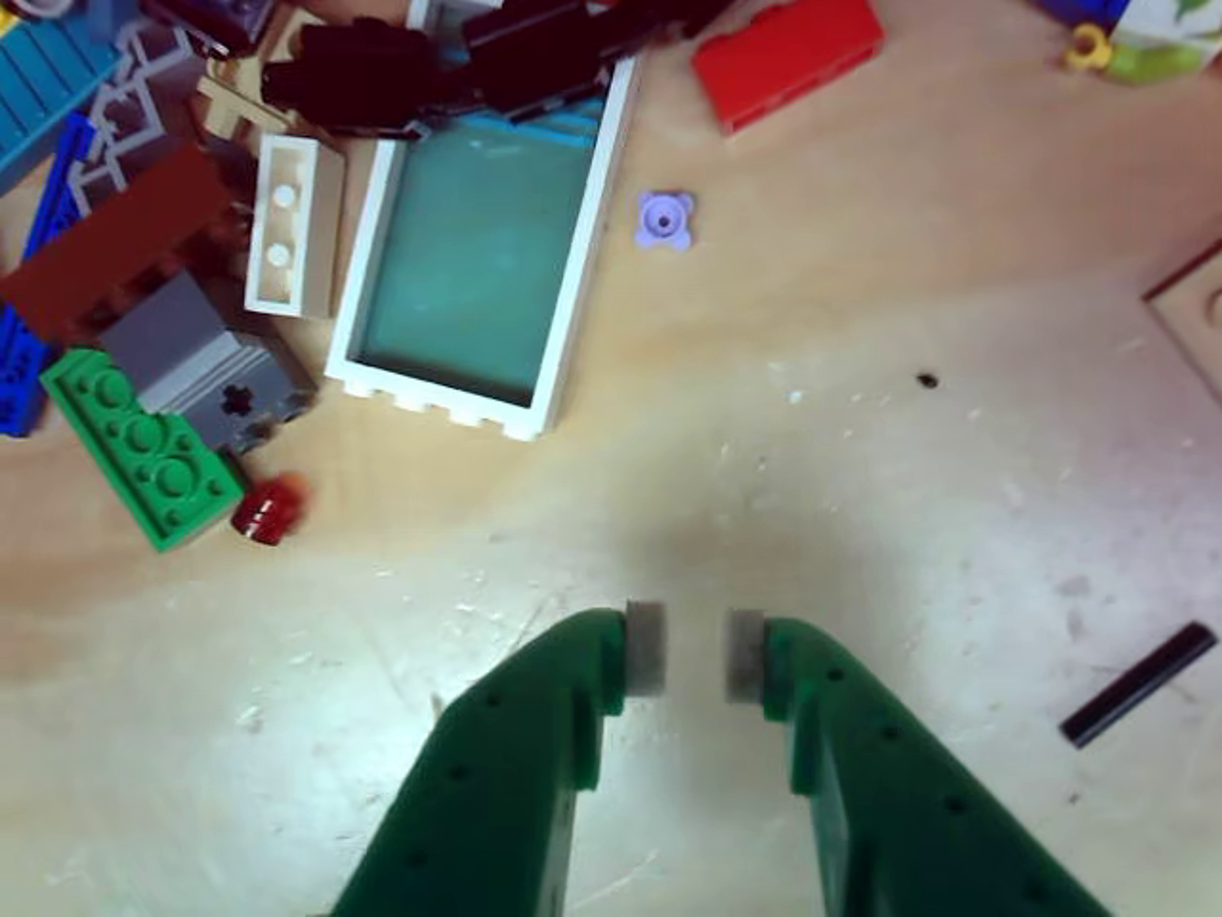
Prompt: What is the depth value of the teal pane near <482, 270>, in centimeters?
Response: 16

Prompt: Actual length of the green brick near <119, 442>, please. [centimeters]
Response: 6

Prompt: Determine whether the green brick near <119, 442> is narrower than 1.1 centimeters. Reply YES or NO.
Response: NO

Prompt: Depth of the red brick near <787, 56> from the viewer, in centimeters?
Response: 15

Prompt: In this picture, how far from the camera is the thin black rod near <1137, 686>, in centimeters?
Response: 15

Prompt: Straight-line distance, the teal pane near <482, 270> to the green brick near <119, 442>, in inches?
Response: 4

